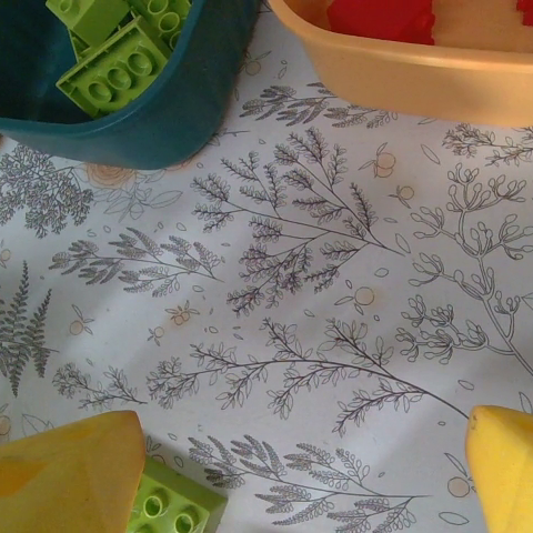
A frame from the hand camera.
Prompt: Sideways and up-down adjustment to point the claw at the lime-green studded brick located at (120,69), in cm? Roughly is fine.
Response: 9 centimetres left; 7 centimetres up

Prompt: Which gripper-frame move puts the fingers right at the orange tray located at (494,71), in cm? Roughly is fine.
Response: 7 centimetres right; 7 centimetres up; 10 centimetres forward

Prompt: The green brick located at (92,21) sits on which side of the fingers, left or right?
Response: left

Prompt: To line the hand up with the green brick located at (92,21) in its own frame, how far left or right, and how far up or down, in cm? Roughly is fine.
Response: 11 centimetres left; 9 centimetres up

